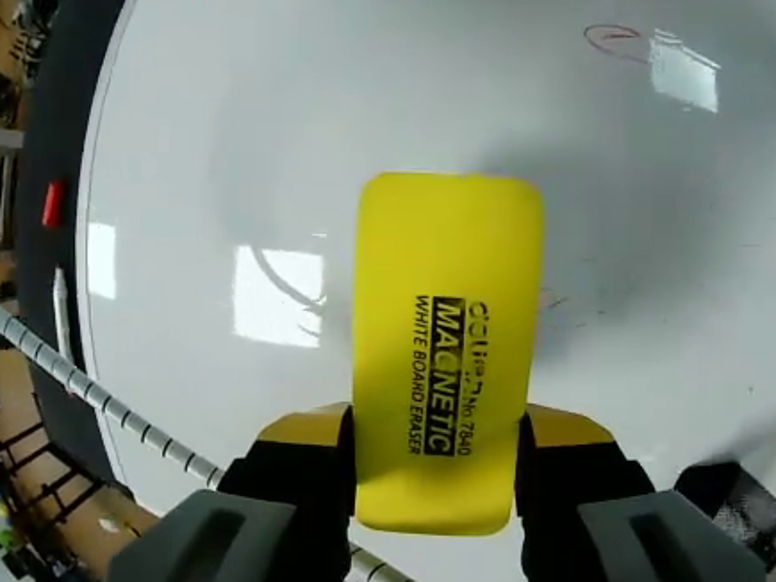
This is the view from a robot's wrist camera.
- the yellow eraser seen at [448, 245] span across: 1.7 in
